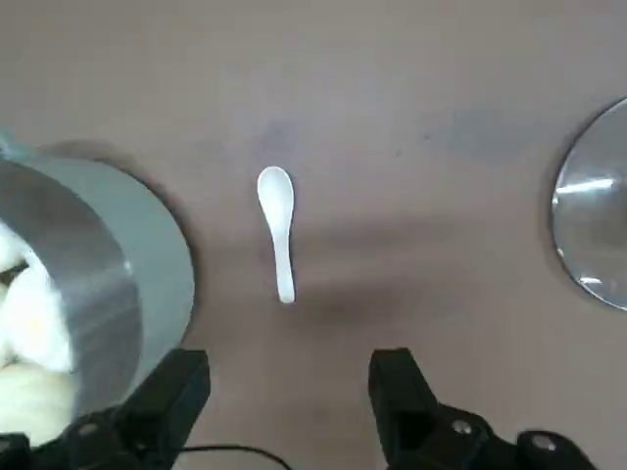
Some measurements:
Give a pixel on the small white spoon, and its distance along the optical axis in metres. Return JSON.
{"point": [278, 230], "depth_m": 0.40}
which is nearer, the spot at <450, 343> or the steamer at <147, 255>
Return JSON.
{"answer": "steamer at <147, 255>"}
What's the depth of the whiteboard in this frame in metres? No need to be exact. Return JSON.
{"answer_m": null}
